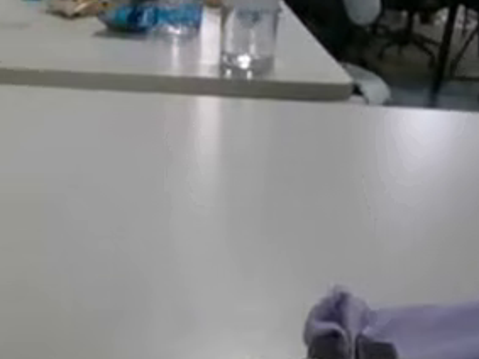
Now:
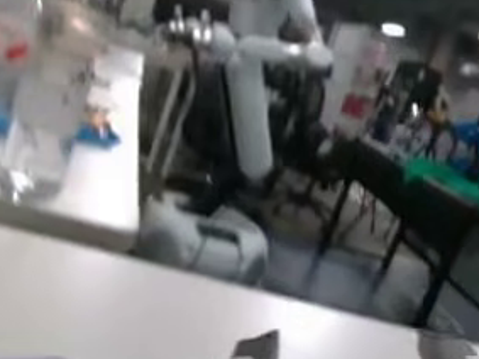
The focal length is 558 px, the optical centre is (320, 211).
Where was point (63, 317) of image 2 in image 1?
[352, 157]
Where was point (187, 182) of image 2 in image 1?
hidden
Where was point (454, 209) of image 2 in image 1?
out of view
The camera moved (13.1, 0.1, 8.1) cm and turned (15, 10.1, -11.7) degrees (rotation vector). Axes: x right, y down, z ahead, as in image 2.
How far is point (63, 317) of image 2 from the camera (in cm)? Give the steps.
Same point in image 1: (352, 157)
Lens distortion: small
Corrected for the turn = (352, 157) rotated by (-15, -10.1, 11.7) degrees = (249, 301)
Parallax in x = 249 − 63 = 186 px
Pixels from centre = 249 − 320 = -71 px
Depth = (focal length × move right − pixels from centre × move ahead) / parallax = (558 × 13.1 − (-71) × 8.1) / 186 = (7309.8 − (-575.1)) / 186 = 7884.9 / 186 = 42.4 cm
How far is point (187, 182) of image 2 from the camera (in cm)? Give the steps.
Same point in image 1: hidden, so can't triangulate
Depth ≈ 229.0 cm
